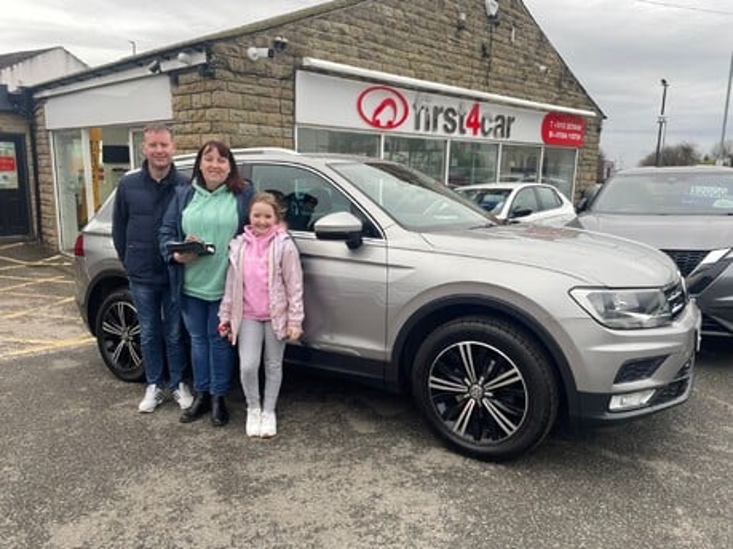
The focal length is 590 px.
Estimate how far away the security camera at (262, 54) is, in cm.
728.5
